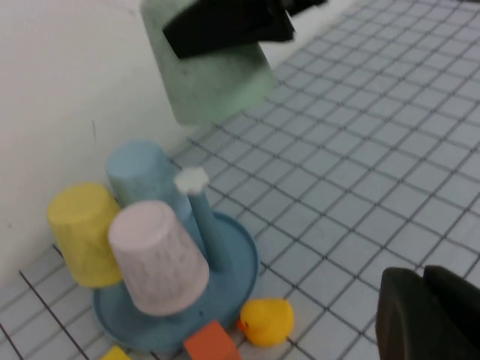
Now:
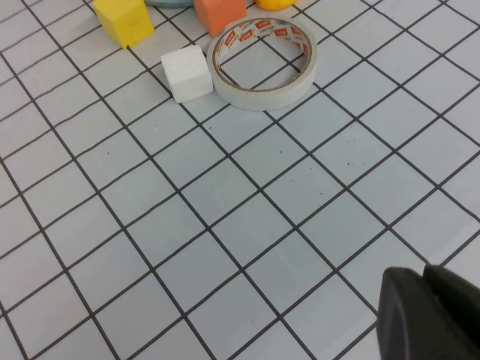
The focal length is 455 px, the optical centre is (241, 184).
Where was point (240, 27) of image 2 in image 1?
out of view
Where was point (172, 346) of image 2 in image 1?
out of view
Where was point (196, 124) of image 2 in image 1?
out of view
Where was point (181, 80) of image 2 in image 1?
out of view
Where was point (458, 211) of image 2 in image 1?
out of view
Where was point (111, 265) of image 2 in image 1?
out of view
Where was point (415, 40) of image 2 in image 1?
out of view
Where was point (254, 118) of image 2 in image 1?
out of view
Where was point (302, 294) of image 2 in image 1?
out of view
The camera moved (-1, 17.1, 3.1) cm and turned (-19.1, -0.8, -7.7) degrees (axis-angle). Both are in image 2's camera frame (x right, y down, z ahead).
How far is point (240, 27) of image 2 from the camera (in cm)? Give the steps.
In image 1: out of view, so can't triangulate
Depth by eye ≈ 40.2 cm
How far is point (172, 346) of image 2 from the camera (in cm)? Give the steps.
In image 1: out of view, so can't triangulate
Depth by eye ≈ 29.3 cm
